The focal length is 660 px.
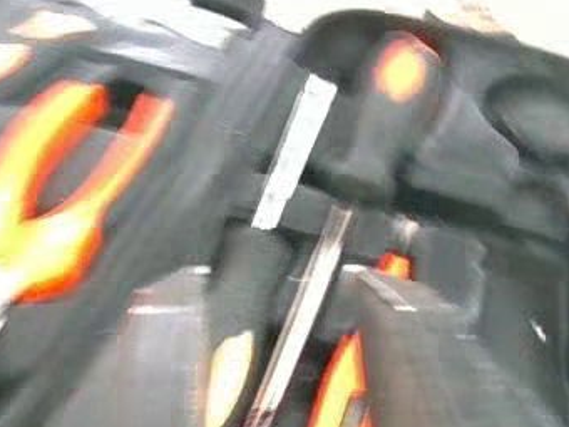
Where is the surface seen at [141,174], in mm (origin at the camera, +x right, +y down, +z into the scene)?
(-45, -12, 208)

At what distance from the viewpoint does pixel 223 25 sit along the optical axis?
10.81 inches

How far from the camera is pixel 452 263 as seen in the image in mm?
202

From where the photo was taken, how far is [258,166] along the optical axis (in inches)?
8.91

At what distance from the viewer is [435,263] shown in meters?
0.201

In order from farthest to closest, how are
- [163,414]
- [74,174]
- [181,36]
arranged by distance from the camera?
[181,36]
[74,174]
[163,414]

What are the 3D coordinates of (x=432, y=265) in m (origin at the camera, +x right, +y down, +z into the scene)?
(0.043, 0.016, 0.201)

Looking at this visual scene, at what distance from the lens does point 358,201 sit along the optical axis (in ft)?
0.707

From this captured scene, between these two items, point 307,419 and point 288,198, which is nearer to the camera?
point 307,419

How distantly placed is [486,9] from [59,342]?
0.246m

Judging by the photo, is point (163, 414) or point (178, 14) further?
point (178, 14)

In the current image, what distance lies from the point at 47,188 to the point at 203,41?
0.093 meters

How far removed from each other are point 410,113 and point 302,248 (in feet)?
0.235

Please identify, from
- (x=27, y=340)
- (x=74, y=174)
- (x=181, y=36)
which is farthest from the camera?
(x=181, y=36)

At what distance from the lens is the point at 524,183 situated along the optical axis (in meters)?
0.239

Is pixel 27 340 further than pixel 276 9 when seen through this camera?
No

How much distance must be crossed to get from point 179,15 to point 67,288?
5.54 inches

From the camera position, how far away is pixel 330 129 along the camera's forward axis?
249mm

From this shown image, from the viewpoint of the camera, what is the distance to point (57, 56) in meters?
0.249

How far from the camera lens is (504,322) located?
208mm

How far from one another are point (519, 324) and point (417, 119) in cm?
7.9

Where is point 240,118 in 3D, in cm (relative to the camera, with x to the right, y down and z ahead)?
(-1.6, -3.3, 23.4)

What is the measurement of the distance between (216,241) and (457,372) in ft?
0.437
